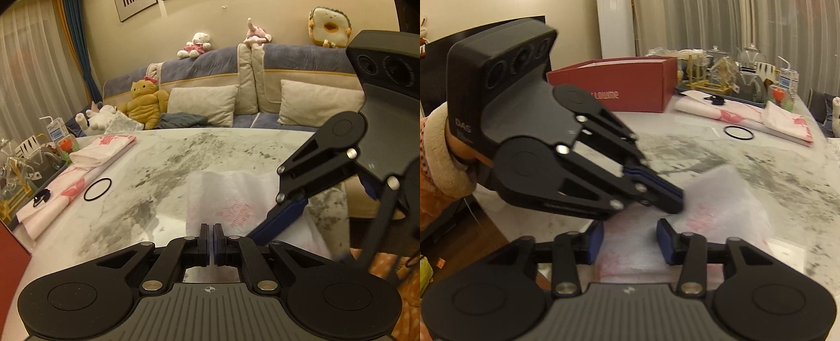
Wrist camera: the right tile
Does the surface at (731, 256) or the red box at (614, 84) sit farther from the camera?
That's the red box at (614, 84).

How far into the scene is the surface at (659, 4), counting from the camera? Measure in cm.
That's 183.7cm.

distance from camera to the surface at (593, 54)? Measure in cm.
It's roughly 217.4cm from the lens.

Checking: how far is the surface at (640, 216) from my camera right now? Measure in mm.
Maybe 172mm.

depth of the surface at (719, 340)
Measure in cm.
3.2cm from the camera.

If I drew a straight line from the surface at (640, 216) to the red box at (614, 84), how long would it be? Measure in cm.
approx 31.8cm

